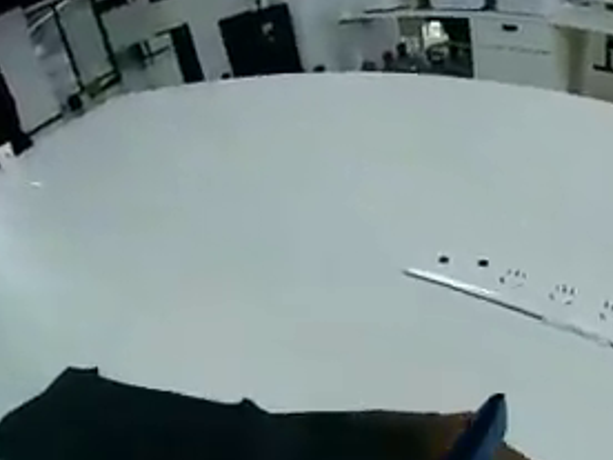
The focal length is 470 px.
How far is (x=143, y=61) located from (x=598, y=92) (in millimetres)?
5127

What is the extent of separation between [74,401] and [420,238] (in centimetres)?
33.5

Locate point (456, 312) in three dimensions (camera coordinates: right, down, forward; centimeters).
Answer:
(11.2, 5.9, 33.5)

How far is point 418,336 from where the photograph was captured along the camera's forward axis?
0.321 m

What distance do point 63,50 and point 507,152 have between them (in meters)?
6.383

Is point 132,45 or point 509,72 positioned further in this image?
point 132,45

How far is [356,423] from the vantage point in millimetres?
264

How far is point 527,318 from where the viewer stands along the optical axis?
0.314 meters

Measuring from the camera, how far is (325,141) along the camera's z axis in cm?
69.2

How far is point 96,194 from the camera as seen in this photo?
754 millimetres

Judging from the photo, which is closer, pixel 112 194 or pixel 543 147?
pixel 543 147

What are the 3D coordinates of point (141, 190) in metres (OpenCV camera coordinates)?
(-0.257, -0.073, 0.707)

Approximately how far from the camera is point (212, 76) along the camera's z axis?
9.985 feet

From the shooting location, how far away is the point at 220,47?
2.856 meters

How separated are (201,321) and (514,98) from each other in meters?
0.656

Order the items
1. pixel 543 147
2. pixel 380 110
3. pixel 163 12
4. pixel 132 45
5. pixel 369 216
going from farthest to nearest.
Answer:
pixel 132 45, pixel 163 12, pixel 380 110, pixel 543 147, pixel 369 216

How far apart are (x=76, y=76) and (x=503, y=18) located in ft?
17.992

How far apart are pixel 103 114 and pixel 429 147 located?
127.1 cm

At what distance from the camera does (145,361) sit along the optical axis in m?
0.362

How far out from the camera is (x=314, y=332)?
1.139 feet

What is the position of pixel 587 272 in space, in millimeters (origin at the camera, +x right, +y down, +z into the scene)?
(235, 23, 345)

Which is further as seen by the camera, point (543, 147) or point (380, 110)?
point (380, 110)

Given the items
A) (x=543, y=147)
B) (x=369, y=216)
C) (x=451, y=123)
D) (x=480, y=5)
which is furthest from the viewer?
(x=480, y=5)
